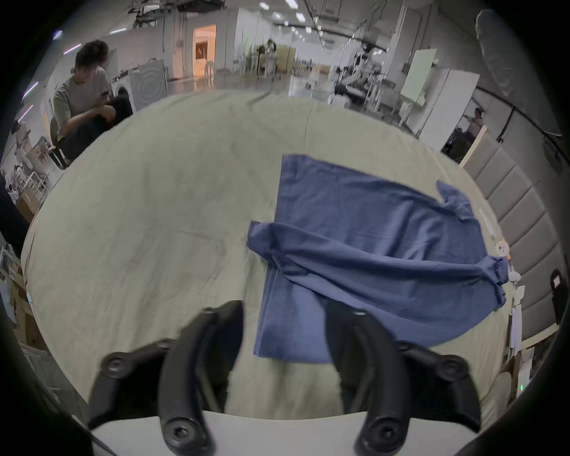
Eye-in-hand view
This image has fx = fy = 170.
(1) Depth of the spot at [306, 80] from the viewer?
Solution: Around 3.476 metres.
(2) distance the spot at [225, 298] and the spot at [275, 261]
Solution: approx 0.065 metres
(3) distance from the spot at [179, 229] to the spot at [320, 233]?
Solution: They're about 0.179 metres apart.
(4) distance from camera to the spot at [320, 233]?
Solution: Close to 0.206 metres.
(5) Verify: the spot at [275, 261] has smaller depth from the camera than the spot at [225, 298]. Reply YES or NO.
Solution: NO
(6) the depth at the spot at [225, 332]?
Solution: Its depth is about 0.071 metres.
